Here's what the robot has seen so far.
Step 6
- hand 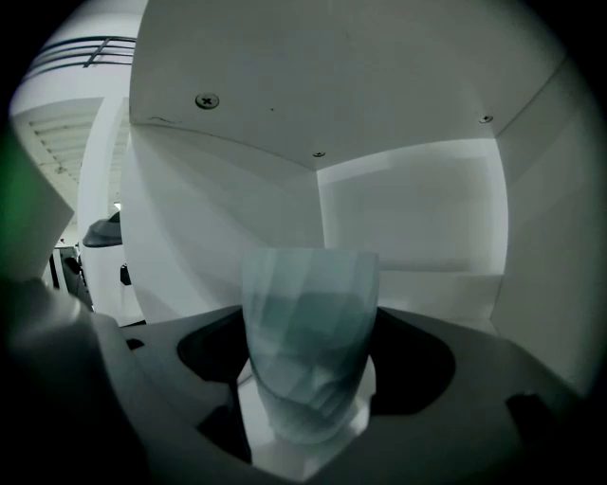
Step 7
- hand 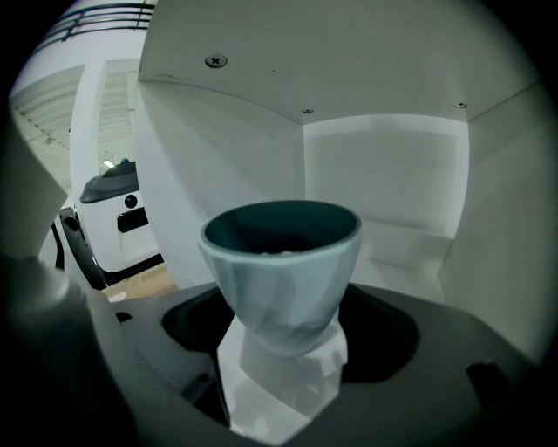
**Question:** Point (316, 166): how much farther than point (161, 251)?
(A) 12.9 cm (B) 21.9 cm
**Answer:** (A) 12.9 cm

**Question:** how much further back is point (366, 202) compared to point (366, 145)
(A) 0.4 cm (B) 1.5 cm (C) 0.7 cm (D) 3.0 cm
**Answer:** (D) 3.0 cm

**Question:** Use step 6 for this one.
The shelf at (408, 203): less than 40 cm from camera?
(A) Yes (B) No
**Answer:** (A) Yes

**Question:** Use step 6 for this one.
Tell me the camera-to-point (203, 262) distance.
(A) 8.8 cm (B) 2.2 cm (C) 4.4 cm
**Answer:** (A) 8.8 cm

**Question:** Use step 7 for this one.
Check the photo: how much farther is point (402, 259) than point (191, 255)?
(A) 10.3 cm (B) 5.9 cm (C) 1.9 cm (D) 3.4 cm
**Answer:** (B) 5.9 cm

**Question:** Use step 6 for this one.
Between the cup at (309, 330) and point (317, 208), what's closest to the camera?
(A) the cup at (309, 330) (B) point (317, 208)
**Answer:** (A) the cup at (309, 330)

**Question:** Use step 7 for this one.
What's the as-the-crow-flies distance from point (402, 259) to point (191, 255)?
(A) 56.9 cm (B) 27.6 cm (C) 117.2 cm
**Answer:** (B) 27.6 cm

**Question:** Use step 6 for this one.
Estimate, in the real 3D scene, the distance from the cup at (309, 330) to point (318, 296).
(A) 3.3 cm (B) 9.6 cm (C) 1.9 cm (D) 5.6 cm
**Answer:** (C) 1.9 cm

